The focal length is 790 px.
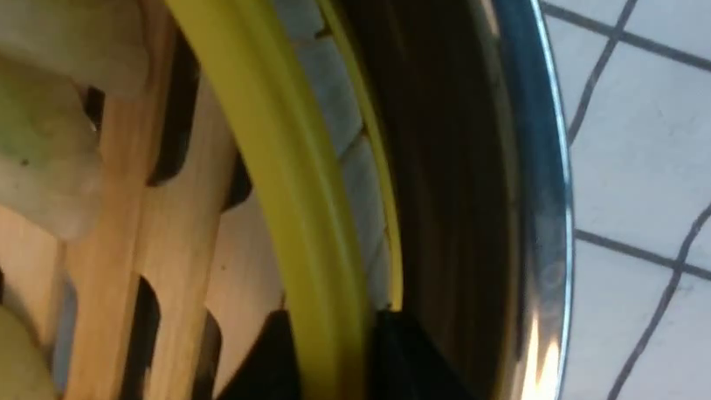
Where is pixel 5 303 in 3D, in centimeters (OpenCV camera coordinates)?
(-6.2, 1.9, 14.0)

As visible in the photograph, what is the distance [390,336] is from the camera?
10.4 centimetres

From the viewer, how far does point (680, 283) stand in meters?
0.198

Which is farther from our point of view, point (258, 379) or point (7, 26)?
point (7, 26)

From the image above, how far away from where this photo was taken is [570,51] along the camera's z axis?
0.181 m

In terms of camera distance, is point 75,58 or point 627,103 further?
point 627,103

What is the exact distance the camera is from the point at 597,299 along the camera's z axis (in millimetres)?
199

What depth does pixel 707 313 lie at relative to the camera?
20.1cm

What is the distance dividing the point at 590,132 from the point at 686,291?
0.158ft

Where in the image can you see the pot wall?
(536,156)

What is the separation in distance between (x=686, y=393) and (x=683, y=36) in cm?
9.1

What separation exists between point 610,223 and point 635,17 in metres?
0.049

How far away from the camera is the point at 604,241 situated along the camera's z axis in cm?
19.5

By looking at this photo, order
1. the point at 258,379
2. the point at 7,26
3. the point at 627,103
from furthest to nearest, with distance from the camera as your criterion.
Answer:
the point at 627,103 → the point at 7,26 → the point at 258,379

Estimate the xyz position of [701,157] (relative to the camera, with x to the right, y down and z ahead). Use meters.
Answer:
(0.080, -0.010, 0.187)

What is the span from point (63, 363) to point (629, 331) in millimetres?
135

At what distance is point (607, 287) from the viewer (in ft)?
0.650

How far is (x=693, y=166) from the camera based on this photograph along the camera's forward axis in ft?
0.614
